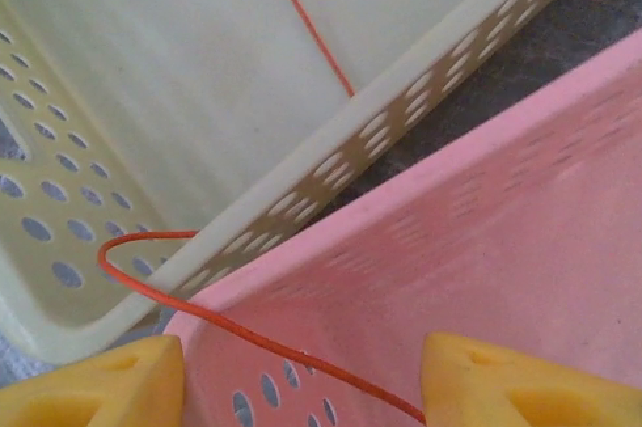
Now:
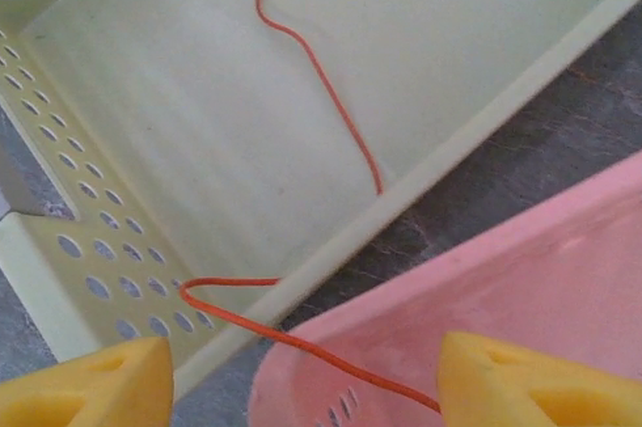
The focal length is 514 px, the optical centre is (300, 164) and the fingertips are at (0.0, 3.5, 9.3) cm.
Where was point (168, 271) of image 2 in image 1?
[134, 216]
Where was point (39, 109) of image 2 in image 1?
out of view
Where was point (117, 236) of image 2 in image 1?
[74, 179]
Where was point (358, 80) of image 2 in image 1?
[335, 5]
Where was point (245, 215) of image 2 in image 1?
[219, 158]
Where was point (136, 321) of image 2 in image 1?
[82, 265]
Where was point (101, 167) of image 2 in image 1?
[68, 110]
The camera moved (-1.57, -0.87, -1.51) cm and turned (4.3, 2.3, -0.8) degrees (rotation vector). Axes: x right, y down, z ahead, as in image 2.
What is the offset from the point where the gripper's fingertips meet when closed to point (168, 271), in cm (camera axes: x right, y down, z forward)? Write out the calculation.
Same point in image 1: (134, 216)
Lens distortion: small
With the camera's turn undone = (134, 216) rotated by (-4.3, -2.3, 0.8) degrees = (108, 254)
Disparity in x = 108 - 168 = -60 px
Pixels from centre = 108 - 300 = -192 px
Depth = (focal length * move right - pixels from centre * move ahead) / disparity = (514 * (-1.57) - (-192) * (-1.51)) / (-60) = (-806.98 - 289.92) / (-60) = -1096.9 / (-60) = 18.3 cm
Right of the camera = (x - centre x) * depth / focal length = (168 - 300) * 18.3 / 514 = -4.7 cm
Down from the camera = (y - centre y) * depth / focal length = (271 - 164) * 18.3 / 514 = 3.8 cm
From the fingertips = (right, down, depth) - fingertips = (-4.7, 3.8, 18.3) - (0.0, 3.5, 9.3) = (-4.7, 0.3, 9.0) cm
Would the fingertips close on that exact spot? no
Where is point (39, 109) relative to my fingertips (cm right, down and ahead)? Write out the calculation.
Same point in image 1: out of view, so can't triangulate
Depth by eye ≈ 19.9 cm
Right of the camera = (x - centre x) * depth / focal length = (39 - 300) * 19.9 / 514 = -10.1 cm
Down from the camera = (y - centre y) * depth / focal length = (109 - 164) * 19.9 / 514 = -2.1 cm
From the fingertips = (right, down, depth) - fingertips = (-10.1, -2.1, 19.9) - (0.0, 3.5, 9.3) = (-10.1, -5.6, 10.6) cm
Would the fingertips close on that exact spot? no
